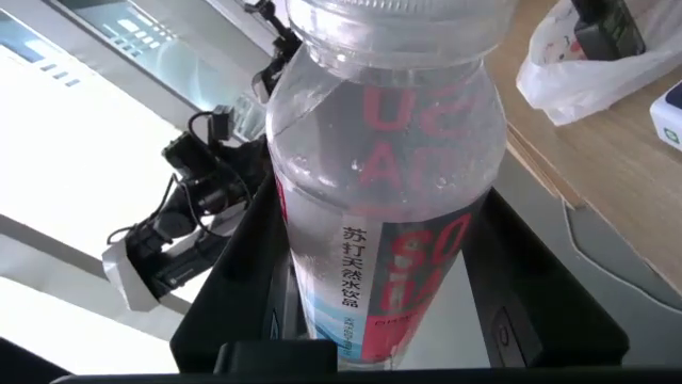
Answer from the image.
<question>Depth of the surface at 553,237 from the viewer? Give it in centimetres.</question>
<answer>Somewhere near 116.9 centimetres.</answer>
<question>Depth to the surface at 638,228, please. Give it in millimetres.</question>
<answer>It's about 352 millimetres away.</answer>
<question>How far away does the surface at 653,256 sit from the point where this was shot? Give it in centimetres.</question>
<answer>I'd say 32.9 centimetres.</answer>
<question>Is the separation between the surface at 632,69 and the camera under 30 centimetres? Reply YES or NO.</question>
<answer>NO</answer>
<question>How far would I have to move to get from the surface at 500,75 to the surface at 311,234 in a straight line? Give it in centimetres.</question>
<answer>Just about 74.0 centimetres.</answer>
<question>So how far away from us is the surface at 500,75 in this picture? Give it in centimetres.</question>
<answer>Its depth is about 70.6 centimetres.</answer>
